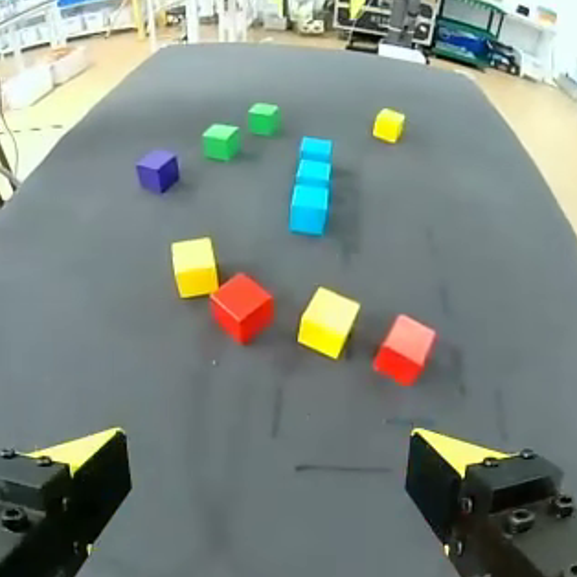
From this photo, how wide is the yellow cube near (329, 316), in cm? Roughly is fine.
3 centimetres
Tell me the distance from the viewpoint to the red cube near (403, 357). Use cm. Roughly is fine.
23 centimetres
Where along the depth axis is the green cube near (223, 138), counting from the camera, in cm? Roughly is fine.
38 centimetres
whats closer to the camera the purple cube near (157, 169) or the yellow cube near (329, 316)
the yellow cube
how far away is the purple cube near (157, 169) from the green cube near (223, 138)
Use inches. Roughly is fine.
3 inches
